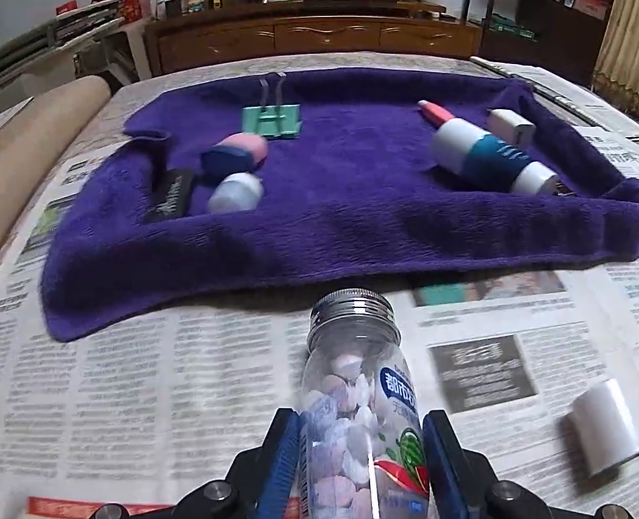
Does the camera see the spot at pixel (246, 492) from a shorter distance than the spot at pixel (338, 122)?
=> yes
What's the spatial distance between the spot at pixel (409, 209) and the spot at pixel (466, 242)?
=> about 3 centimetres
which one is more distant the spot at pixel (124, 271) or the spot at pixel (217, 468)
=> the spot at pixel (124, 271)
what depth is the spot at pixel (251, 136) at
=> about 24 centimetres
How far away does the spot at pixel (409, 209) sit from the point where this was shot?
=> about 15 centimetres
